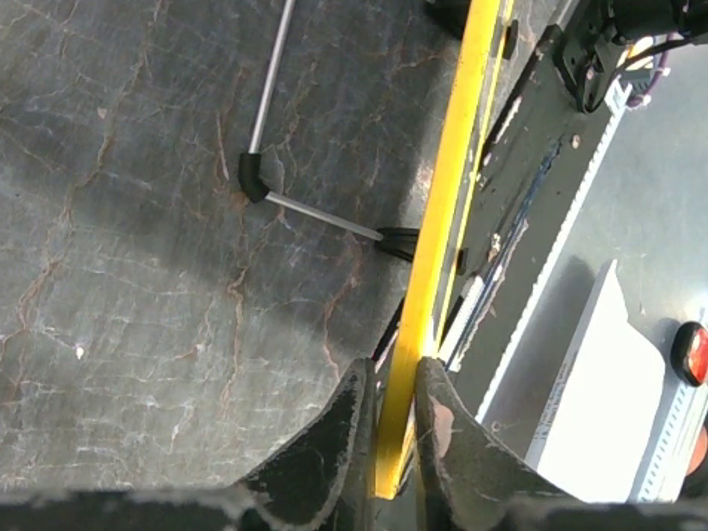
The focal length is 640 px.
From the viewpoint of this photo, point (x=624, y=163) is 60.0 centimetres away.
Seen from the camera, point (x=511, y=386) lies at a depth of 51.1 centimetres.
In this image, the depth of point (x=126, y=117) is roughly 29.9 centimetres.
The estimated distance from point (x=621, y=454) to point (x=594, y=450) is 6.6 centimetres.
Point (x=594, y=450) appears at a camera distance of 56.8 centimetres.
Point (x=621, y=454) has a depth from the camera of 61.3 centimetres.
